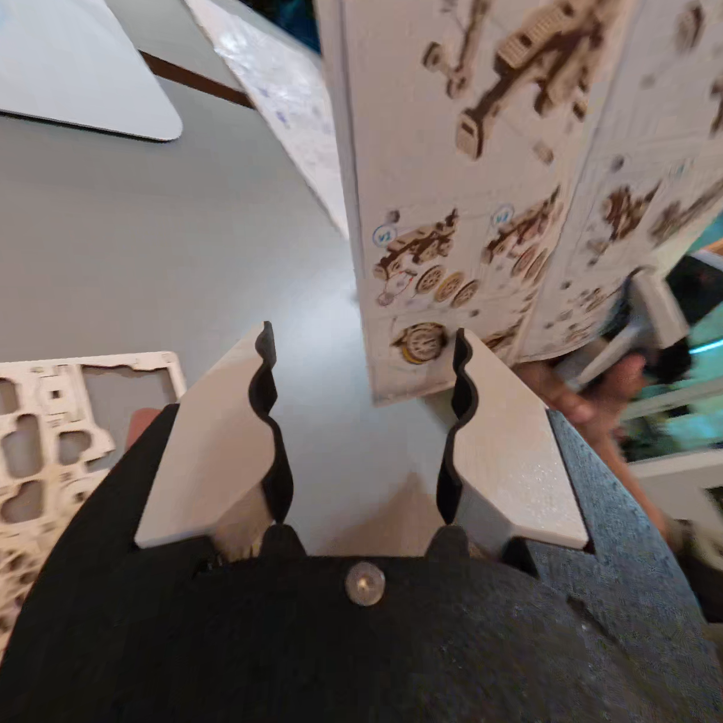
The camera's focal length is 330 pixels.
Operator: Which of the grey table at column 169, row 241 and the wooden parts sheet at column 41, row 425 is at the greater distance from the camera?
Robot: The grey table
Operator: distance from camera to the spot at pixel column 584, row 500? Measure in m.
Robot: About 0.065 m
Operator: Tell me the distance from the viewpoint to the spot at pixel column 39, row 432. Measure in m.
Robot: About 0.123 m
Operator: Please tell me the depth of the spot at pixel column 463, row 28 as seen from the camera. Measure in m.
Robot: About 0.067 m
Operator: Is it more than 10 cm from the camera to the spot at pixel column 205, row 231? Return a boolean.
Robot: True
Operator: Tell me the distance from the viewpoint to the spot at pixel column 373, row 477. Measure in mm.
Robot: About 236 mm
